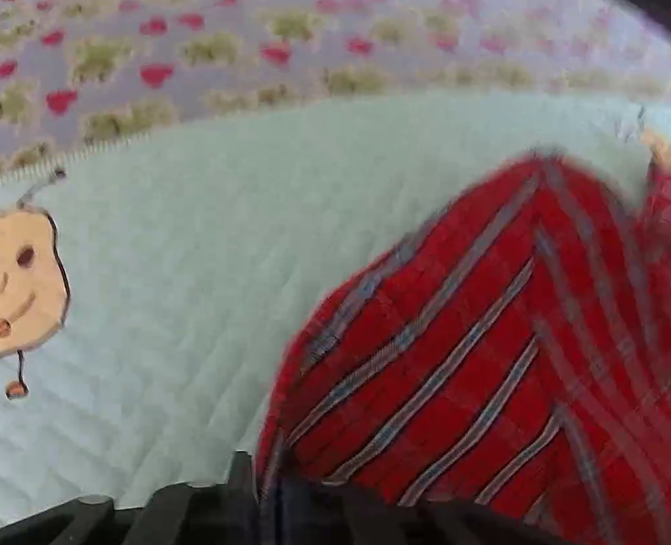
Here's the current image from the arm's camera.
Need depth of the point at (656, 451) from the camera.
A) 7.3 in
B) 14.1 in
A)
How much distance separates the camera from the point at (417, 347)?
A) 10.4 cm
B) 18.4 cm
B)
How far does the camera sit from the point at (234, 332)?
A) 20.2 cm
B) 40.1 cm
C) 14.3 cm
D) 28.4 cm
A)
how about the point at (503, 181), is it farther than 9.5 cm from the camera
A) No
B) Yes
B)
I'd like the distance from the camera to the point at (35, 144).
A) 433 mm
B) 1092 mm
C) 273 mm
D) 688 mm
C)
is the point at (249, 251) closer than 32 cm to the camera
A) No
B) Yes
B)
